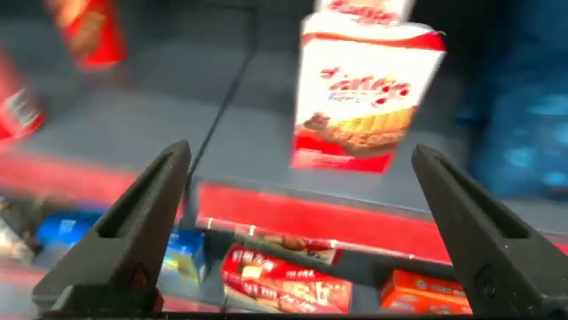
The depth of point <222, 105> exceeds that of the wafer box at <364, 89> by 14.4 centimeters.
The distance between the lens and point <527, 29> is 26.8 centimeters.
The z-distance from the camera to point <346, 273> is 65.6 centimeters.
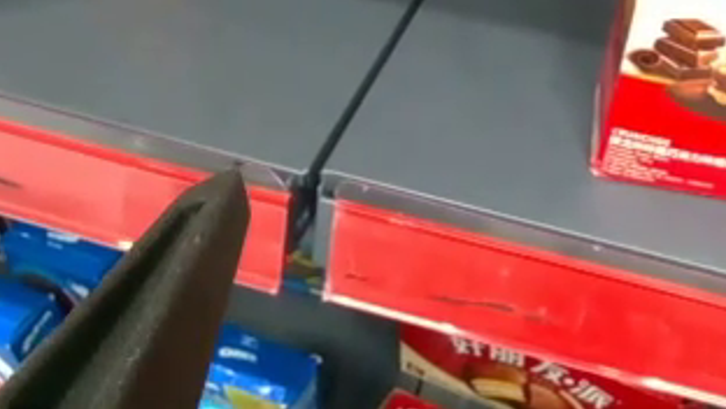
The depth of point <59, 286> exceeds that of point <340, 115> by 32.5 centimeters.
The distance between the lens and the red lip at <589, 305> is 26.9 centimeters.
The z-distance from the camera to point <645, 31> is 24.1 centimeters.
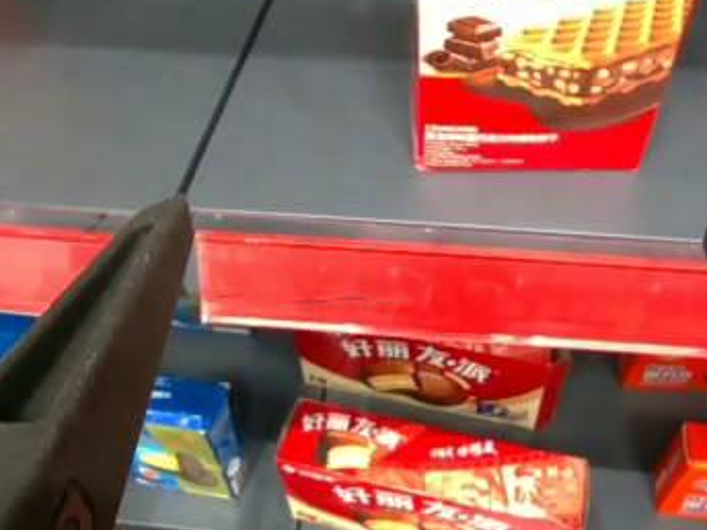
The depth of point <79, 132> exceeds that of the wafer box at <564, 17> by 9.7 centimeters.
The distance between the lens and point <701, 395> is 65.4 centimeters.
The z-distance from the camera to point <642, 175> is 29.2 centimeters.
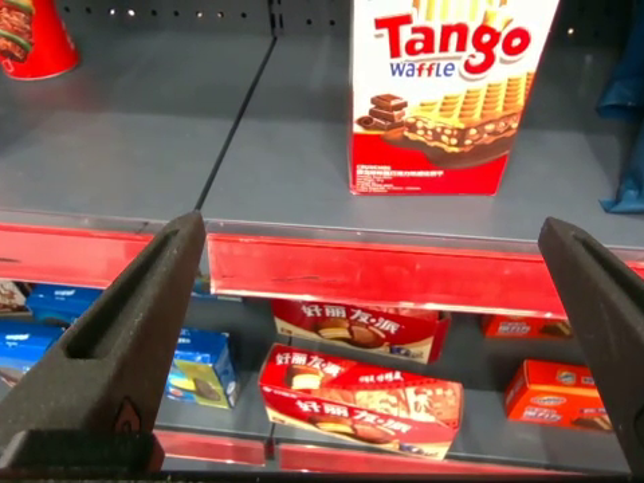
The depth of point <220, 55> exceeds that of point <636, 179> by 18.2 centimeters.
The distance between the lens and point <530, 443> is 56.7 centimeters.
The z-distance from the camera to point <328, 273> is 28.5 centimeters.
